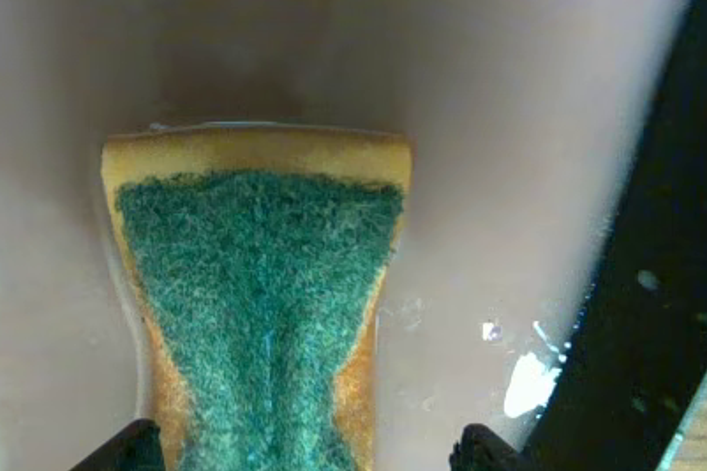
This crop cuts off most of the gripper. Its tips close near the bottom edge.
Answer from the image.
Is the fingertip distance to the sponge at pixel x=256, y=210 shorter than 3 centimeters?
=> no
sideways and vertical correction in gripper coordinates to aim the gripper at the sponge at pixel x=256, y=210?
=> left 0.7 centimeters; up 3.9 centimeters
